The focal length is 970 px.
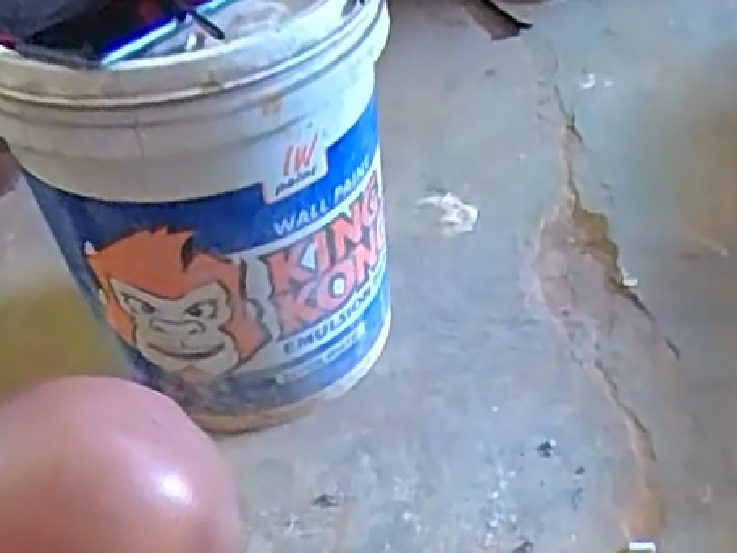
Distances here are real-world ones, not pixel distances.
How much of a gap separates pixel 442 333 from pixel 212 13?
1.281 ft

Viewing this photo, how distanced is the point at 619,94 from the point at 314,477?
1.958 ft

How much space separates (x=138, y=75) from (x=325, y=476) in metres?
0.368

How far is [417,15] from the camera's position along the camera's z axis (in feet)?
4.946

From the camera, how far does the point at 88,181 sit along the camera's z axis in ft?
2.229

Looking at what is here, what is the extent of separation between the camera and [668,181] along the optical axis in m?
1.050

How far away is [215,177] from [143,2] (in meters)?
0.147

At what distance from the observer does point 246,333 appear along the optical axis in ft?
2.558

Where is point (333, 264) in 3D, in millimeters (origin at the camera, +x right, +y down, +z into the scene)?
(-27, -10, 781)

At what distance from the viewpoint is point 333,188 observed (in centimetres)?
73.1

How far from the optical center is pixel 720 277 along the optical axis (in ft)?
2.990

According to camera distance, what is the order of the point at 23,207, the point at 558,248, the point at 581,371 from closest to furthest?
the point at 581,371 → the point at 558,248 → the point at 23,207

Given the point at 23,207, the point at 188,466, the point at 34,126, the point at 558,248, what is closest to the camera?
the point at 188,466

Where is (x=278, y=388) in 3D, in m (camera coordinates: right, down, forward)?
(-0.076, 0.096, 0.833)

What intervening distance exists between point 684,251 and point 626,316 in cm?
10.8

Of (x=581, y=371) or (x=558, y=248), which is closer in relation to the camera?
(x=581, y=371)

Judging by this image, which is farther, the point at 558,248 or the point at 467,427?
the point at 558,248

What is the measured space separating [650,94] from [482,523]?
59.6 cm

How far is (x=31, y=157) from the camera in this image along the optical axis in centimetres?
69.1

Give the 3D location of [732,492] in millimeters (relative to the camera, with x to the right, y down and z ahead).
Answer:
(287, 170, 739)

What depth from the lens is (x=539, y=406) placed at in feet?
2.769

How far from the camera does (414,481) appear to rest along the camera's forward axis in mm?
803

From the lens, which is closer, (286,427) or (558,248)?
(286,427)
